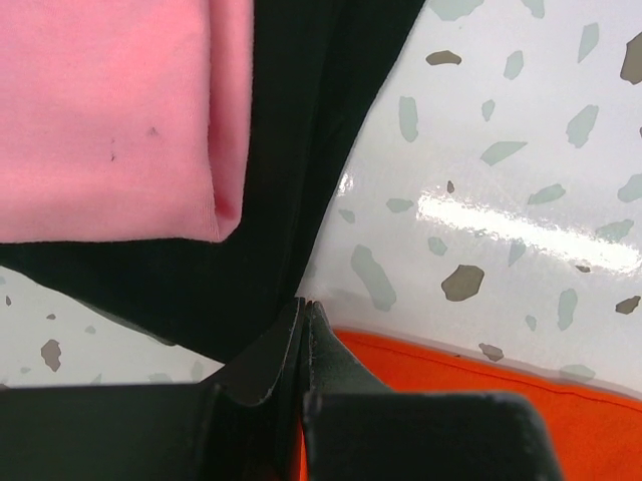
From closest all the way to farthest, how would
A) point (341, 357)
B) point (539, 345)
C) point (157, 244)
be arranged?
1. point (341, 357)
2. point (157, 244)
3. point (539, 345)

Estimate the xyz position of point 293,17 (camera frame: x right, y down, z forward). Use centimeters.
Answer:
(-1.2, -7.7, 13.1)

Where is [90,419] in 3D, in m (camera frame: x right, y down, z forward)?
(-0.019, 0.014, 0.032)

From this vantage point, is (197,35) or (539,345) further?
(539,345)

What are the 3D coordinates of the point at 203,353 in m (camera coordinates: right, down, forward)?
(-0.049, 0.044, 0.155)

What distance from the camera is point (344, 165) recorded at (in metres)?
0.173

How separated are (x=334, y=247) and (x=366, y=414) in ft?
0.478

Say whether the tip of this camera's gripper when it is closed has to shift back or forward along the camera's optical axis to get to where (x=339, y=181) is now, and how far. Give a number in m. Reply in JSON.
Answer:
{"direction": "forward", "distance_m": 0.026}

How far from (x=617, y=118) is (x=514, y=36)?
5.3 cm

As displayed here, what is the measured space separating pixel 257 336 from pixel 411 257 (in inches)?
2.91

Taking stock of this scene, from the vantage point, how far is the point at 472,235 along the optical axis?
16.8 cm

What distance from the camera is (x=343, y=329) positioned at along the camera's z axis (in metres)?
0.180

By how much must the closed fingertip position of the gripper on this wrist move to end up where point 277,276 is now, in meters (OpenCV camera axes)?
(-0.011, -0.012, 0.002)

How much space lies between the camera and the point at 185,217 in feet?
0.369

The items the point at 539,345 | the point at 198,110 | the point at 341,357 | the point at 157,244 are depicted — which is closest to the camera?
the point at 341,357

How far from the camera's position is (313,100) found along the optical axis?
0.138m

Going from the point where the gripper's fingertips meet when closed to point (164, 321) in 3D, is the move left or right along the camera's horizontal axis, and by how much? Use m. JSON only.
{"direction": "left", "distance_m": 0.055}

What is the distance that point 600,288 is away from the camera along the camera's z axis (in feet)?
0.530

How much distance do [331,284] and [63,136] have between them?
0.115 meters

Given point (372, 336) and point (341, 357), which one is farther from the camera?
point (372, 336)

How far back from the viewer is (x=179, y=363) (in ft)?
0.639

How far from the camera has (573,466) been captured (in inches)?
6.55

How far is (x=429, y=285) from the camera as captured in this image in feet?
0.566

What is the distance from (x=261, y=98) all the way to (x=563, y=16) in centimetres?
12.6

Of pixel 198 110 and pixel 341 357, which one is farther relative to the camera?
pixel 198 110

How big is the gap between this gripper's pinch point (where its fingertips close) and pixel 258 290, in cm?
2.0

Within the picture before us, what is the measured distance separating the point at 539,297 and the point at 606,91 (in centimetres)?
8.7
